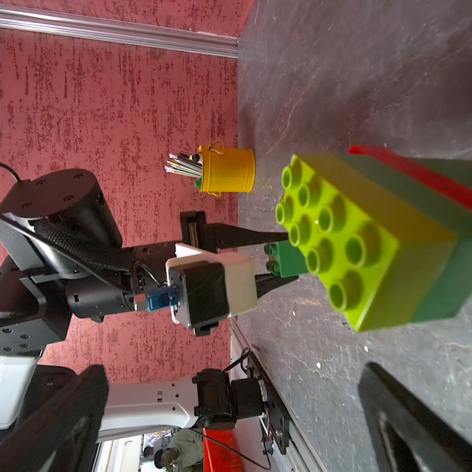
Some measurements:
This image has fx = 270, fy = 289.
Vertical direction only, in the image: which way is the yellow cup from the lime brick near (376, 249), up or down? up
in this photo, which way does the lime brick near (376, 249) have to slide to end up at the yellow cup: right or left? left
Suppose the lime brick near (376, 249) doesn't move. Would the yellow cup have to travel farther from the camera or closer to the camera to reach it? closer
